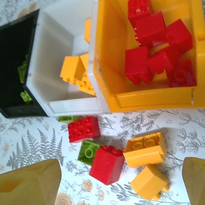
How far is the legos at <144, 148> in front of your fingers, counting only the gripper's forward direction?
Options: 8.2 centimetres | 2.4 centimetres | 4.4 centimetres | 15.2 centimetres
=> 8.2 centimetres
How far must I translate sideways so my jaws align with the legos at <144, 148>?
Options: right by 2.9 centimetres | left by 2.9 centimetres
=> right by 2.9 centimetres
